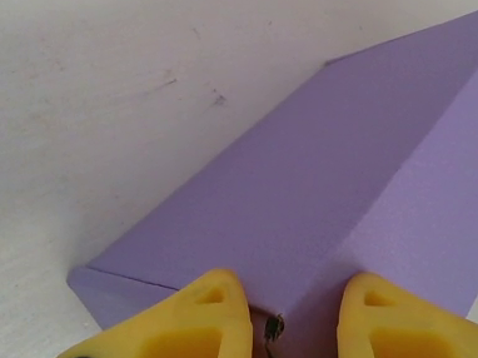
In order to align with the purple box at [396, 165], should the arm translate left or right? right
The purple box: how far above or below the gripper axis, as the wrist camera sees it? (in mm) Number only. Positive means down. -16
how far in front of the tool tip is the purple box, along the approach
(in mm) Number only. 23
